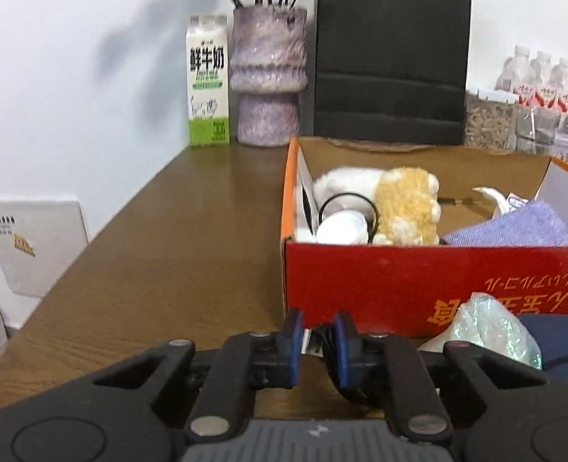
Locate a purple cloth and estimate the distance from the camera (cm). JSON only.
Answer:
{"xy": [511, 231], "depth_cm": 31.2}

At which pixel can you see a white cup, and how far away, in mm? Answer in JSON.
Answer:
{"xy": [342, 228], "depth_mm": 276}

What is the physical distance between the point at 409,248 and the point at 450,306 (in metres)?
0.055

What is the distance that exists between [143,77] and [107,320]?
611 mm

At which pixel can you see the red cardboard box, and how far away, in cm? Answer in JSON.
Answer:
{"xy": [372, 286], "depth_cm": 19.8}

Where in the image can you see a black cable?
(324,338)

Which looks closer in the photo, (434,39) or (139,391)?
(139,391)

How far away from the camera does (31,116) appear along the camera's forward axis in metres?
0.741

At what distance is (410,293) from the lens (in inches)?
7.85

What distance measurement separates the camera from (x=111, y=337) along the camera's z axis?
22.8 centimetres

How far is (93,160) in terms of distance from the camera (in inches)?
30.94

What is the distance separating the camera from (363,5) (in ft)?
1.674

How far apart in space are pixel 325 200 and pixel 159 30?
22.13 inches

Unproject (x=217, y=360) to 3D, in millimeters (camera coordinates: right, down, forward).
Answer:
(-17, 31, 85)

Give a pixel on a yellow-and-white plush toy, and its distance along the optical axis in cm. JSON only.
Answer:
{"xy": [402, 203], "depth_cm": 28.8}

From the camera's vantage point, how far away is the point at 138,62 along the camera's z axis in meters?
0.677

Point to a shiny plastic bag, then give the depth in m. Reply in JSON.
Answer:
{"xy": [491, 325], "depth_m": 0.144}

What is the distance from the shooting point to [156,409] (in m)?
0.066

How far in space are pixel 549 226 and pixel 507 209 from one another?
0.051 meters

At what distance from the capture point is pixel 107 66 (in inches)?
26.88

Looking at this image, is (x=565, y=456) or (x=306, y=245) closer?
(x=565, y=456)

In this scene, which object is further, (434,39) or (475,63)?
(475,63)

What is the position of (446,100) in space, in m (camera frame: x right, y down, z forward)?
(0.270, -0.221, 0.556)
